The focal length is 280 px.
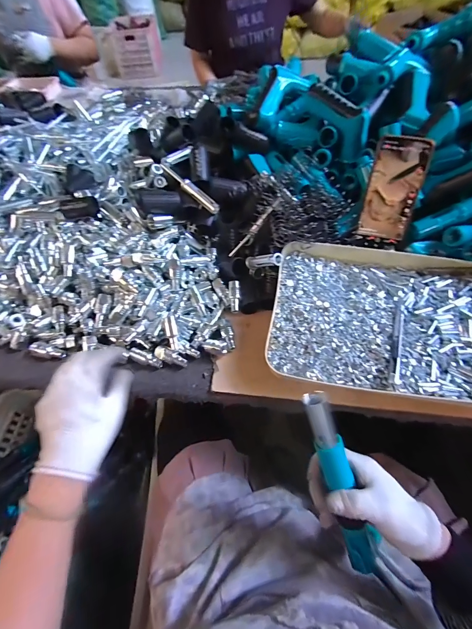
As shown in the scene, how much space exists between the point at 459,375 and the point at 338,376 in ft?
0.484

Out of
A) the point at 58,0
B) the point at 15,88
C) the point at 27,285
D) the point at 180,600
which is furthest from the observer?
the point at 58,0

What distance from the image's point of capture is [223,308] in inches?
18.63

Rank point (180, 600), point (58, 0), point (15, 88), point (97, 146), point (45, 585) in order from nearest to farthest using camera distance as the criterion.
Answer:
1. point (45, 585)
2. point (180, 600)
3. point (97, 146)
4. point (15, 88)
5. point (58, 0)

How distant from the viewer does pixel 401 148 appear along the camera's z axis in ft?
1.388

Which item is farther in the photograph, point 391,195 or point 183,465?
point 183,465

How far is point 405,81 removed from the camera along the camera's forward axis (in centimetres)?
48.5

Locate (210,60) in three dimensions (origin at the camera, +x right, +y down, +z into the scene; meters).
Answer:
(-0.118, -1.197, 1.339)

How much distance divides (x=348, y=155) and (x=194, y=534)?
2.196ft

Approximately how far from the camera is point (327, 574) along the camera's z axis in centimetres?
36.2

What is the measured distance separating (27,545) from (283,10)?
6.210 feet

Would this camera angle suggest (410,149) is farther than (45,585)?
Yes

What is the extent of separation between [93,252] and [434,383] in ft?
1.732

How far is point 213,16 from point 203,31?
0.240 feet

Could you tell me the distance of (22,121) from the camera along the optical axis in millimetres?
735

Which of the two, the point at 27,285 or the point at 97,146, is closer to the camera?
the point at 27,285

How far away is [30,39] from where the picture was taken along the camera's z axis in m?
1.175

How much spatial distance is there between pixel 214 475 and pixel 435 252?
1.648 ft

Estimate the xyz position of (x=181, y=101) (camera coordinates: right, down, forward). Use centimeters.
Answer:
(-20.7, -81.6, 108.8)

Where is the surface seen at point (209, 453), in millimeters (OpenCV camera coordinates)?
(-46, 247, 505)

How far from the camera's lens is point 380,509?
29.0cm

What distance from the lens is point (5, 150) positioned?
0.717m

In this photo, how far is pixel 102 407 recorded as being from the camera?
0.306 m
